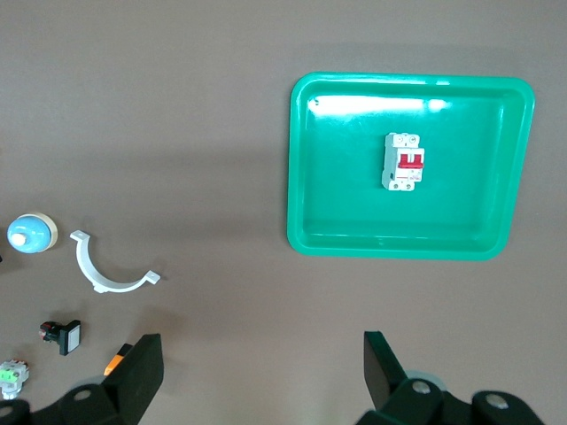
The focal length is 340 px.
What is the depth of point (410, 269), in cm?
55.6
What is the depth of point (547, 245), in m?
0.540
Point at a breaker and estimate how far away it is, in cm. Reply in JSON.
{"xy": [404, 157], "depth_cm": 45.1}
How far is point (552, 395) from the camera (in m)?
0.610
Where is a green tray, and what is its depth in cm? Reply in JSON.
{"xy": [471, 121], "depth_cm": 49.5}
